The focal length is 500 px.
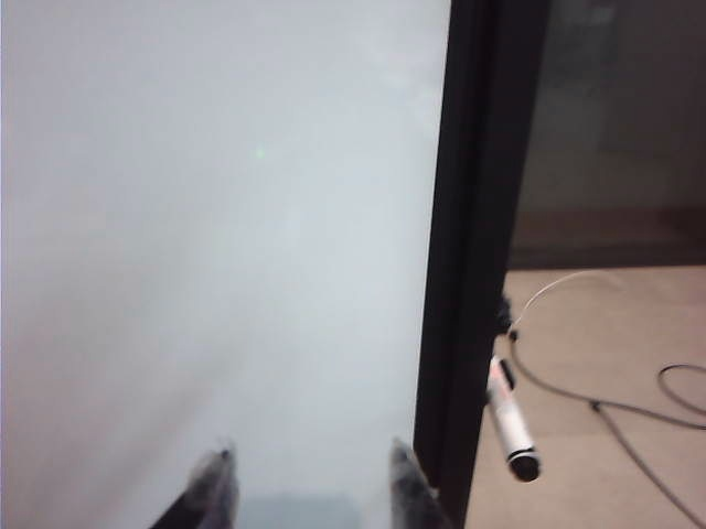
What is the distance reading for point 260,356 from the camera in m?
0.280

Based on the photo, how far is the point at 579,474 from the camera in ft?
4.275

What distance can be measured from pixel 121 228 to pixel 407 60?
155 mm

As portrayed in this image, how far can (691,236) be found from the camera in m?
2.408

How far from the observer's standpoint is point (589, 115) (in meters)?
1.823

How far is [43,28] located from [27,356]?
0.170 metres

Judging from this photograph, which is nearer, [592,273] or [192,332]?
[192,332]

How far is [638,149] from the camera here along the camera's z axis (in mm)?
2055

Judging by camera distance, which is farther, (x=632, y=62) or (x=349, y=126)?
(x=632, y=62)

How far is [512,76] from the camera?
21.0cm

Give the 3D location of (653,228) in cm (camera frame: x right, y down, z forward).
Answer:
(134.3, -15.7, 230.2)

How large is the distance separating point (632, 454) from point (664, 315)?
2.792ft

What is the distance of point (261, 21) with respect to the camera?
20.8cm

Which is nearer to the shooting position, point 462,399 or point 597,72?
point 462,399

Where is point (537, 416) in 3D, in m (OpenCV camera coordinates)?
(0.519, 0.446, 1.466)

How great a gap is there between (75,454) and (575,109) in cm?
188.4

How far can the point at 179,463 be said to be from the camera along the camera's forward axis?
0.315m
